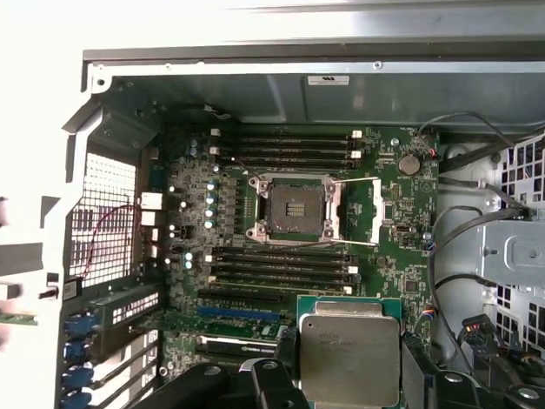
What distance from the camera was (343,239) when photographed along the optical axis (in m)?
0.356

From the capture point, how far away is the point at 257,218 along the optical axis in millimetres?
368

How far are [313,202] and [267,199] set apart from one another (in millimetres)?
49

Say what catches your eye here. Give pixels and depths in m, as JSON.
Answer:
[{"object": "cpu", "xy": [349, 352], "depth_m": 0.148}, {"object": "green board", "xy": [395, 258], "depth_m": 0.349}]

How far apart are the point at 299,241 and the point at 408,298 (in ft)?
0.407

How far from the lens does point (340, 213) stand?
359 millimetres

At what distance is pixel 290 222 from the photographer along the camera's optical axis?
1.194 feet

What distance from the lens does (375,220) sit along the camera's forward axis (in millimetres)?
305

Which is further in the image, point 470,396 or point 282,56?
point 282,56

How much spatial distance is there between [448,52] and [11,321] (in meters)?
0.515

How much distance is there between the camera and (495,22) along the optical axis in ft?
1.162

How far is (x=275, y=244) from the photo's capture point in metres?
0.366

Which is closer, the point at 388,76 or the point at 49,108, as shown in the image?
the point at 388,76

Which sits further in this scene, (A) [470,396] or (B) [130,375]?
(B) [130,375]

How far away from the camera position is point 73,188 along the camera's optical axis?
0.256m

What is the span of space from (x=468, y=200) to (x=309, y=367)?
0.290 m

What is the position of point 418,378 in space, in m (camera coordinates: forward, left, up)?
(0.117, -0.050, -0.060)

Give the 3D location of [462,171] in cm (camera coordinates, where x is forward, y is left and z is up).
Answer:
(36.2, -20.1, 3.4)
